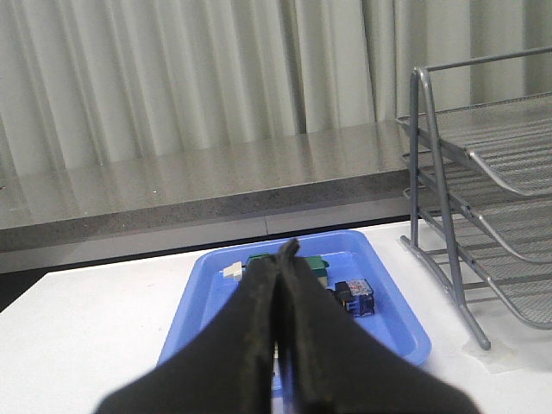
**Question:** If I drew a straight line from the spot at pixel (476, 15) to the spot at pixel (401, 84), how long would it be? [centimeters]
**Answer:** Somewhere around 26.9 cm.

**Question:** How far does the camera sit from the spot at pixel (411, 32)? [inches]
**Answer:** It's 47.3 in away.

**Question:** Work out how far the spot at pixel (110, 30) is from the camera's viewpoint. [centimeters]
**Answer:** Around 119.4 cm.

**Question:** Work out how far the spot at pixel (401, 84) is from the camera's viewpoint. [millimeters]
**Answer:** I'd say 1238 mm.

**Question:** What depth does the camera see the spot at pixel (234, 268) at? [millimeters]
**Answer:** Somewhere near 579 mm.

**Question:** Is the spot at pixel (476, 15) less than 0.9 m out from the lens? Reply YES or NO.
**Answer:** NO.

